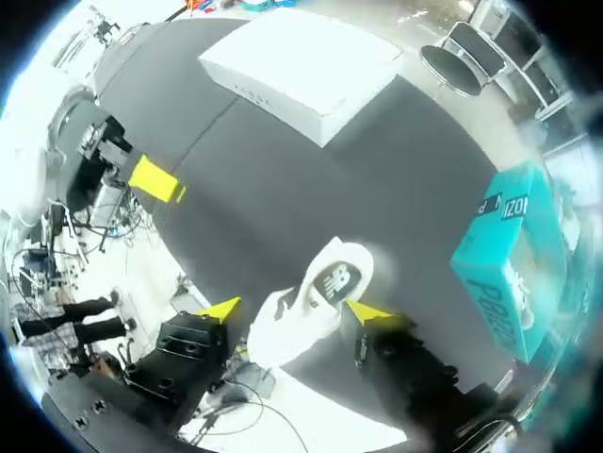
- Which object, point column 148, row 322 or the sneaker at column 311, row 298, has more distance to the camera?
= point column 148, row 322
- Report the depth value at point column 316, row 358. Answer in centimeters. Leave out the unit.
= 34.2
- Estimate the distance that separates point column 279, row 240 and the sneaker at column 311, row 298. Answer in centimeters. Leave out the unit.
= 13.6
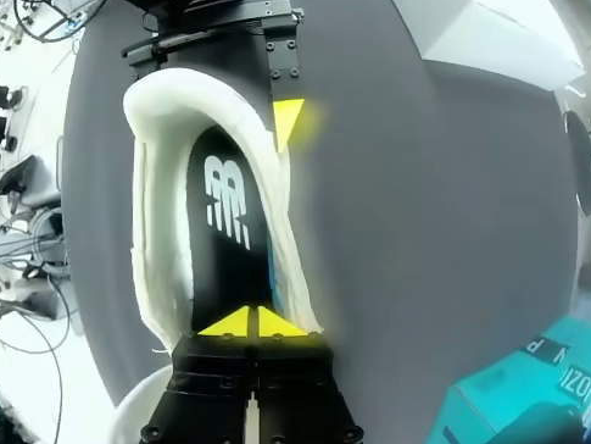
- Which object, the insole at column 227, row 211 or point column 63, row 79, has more distance to the camera?
= point column 63, row 79
- Report the depth value at point column 135, row 134. Answer in centimeters. Leave out the unit.
= 9.8
- Estimate the distance that separates the insole at column 227, row 211 and point column 63, row 79. Answer in centimeters. Leave out the unit.
= 171.2
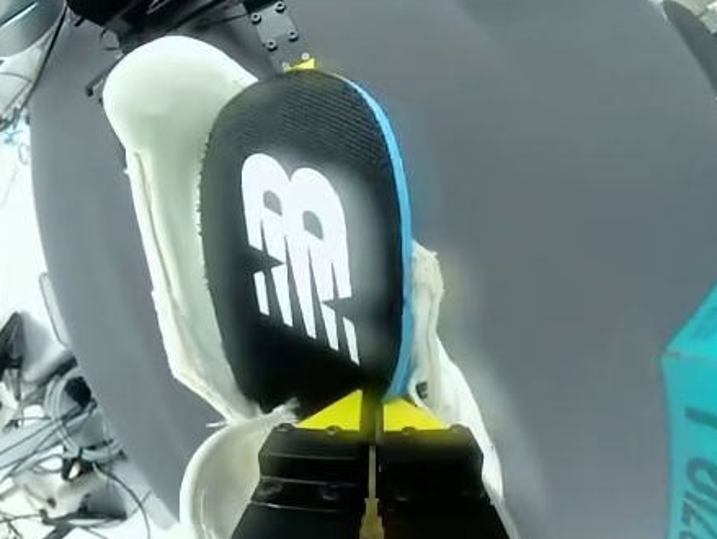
- Which object, the black insole at column 304, row 237 or point column 593, row 87, has more distance to the camera?
= point column 593, row 87
- Report the depth value at point column 141, row 103. Answer in centimeters. Leave out the unit.
= 9.4
- Estimate the distance that separates the black insole at column 304, row 237 and point column 188, row 147. Answer in centimeters. Leave out the unit.
= 6.4
